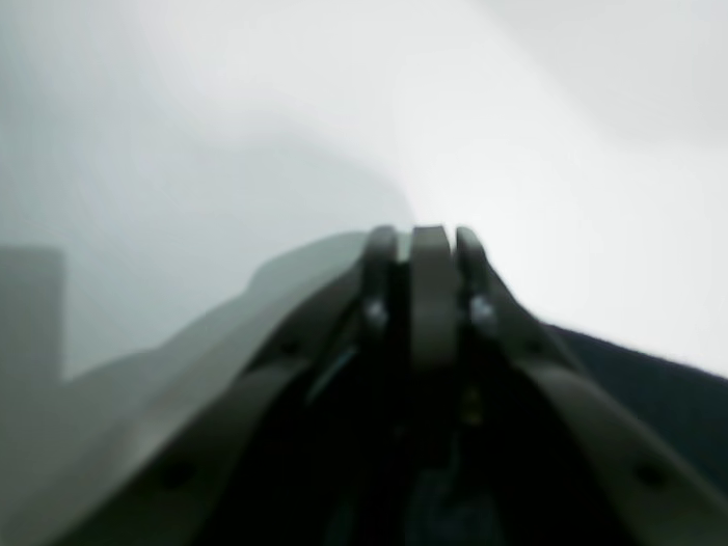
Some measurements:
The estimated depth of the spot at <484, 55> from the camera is 5 in.
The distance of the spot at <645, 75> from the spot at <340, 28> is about 3 in.
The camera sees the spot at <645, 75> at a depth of 5 in.
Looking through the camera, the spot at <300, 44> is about 5 in away.
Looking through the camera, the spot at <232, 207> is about 5 in away.
